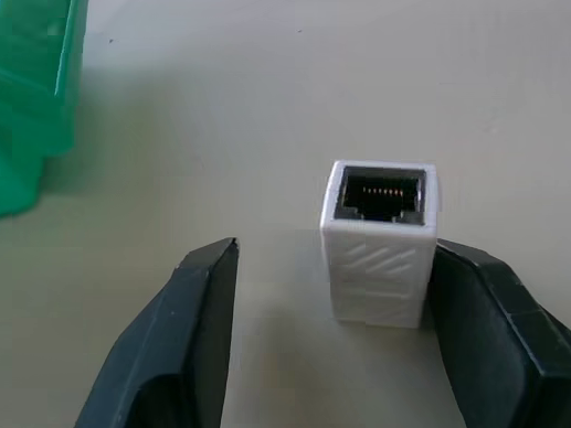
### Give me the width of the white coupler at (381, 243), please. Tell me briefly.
That'd be about 0.021 m.

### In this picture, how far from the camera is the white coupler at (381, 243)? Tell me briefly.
I'd estimate 0.080 m.

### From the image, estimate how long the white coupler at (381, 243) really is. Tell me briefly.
I'd put the white coupler at (381, 243) at 0.036 m.

